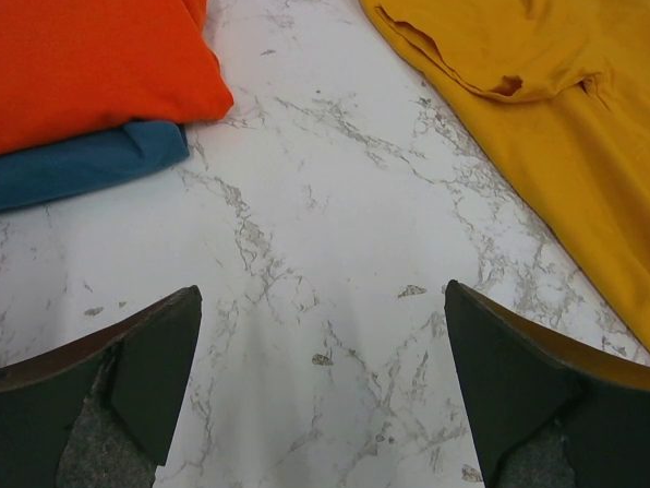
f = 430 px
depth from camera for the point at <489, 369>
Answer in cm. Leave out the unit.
11.1
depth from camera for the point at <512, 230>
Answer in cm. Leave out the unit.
25.5
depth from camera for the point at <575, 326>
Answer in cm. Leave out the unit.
22.4
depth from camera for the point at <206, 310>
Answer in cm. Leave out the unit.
23.1
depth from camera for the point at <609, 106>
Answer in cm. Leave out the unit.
29.2
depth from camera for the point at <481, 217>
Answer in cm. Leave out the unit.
26.0
